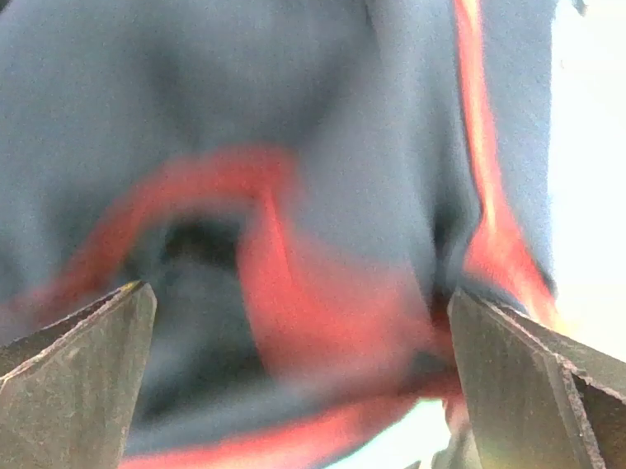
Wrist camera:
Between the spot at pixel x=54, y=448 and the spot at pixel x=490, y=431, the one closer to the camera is the spot at pixel x=54, y=448.
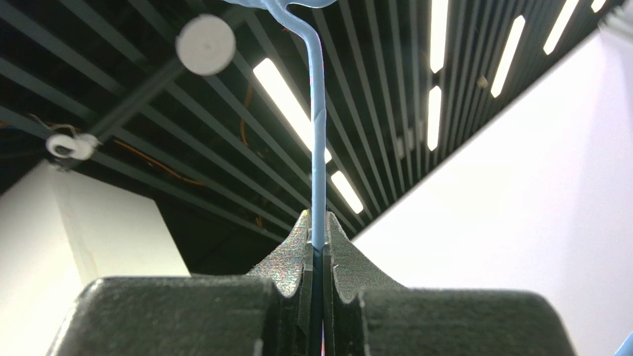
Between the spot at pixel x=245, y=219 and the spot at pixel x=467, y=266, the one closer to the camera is the spot at pixel x=467, y=266.
